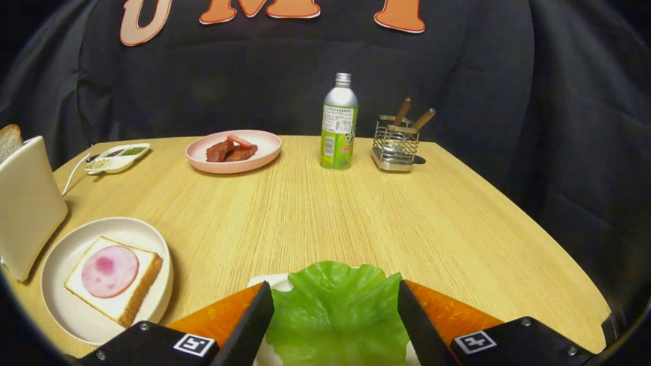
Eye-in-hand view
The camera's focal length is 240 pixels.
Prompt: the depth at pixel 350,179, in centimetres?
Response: Around 43.0 centimetres.

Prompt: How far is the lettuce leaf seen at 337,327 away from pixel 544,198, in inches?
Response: Around 30.9 inches.

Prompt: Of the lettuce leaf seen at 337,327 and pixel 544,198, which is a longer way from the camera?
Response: Pixel 544,198.

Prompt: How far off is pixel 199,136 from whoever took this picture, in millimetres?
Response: Around 727 millimetres.

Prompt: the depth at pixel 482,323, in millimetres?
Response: Around 74 millimetres.

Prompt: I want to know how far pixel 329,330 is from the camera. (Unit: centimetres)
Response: Around 14.6 centimetres.

